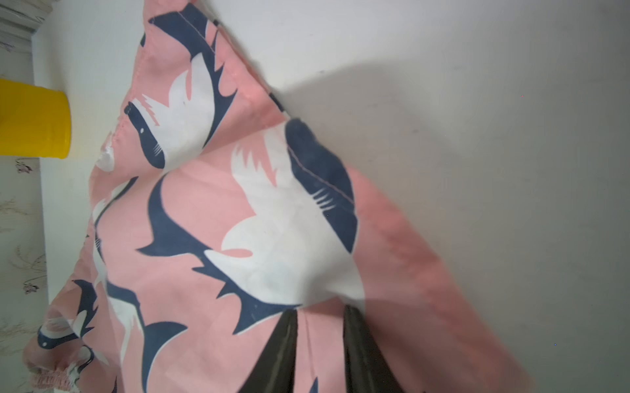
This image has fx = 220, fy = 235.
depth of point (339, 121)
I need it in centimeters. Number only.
9
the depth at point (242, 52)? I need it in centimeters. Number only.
11
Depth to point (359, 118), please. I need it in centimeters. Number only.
8
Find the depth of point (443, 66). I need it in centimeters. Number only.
7
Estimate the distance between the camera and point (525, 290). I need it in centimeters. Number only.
6
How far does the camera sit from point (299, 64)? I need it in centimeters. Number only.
9
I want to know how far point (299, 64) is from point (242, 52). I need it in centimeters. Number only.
4
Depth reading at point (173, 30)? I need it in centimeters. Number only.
14
